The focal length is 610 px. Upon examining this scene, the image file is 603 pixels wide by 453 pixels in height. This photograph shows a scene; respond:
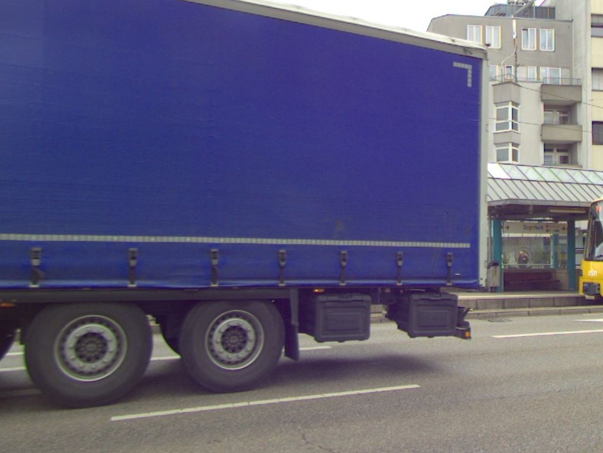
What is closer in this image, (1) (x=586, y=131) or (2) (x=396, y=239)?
(2) (x=396, y=239)

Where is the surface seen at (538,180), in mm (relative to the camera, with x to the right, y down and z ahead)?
(9490, -1797, 23044)

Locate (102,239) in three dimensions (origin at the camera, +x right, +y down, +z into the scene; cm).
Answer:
(-178, 12, 603)

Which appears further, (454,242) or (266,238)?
(454,242)

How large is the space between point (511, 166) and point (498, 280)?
1431mm

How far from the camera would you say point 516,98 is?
24.5 feet

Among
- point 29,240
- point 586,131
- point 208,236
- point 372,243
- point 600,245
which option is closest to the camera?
point 29,240

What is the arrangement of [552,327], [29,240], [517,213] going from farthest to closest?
[552,327] → [517,213] → [29,240]

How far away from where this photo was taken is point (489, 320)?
24.5 feet

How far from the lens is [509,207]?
7433 millimetres

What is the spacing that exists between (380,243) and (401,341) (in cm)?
316

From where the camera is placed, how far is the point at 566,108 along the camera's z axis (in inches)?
1716

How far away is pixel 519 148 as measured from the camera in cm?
757

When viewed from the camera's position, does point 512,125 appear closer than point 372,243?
No

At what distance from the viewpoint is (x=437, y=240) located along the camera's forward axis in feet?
23.5

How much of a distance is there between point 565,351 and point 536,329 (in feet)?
8.14

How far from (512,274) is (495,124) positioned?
186cm

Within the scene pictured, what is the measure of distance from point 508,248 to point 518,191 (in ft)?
2.40

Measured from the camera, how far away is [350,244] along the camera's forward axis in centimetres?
678

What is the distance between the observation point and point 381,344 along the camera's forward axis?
9.31 metres

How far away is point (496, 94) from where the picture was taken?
292 inches

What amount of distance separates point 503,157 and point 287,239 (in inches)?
118

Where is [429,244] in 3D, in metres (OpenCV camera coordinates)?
(1.54, 0.20, 7.11)
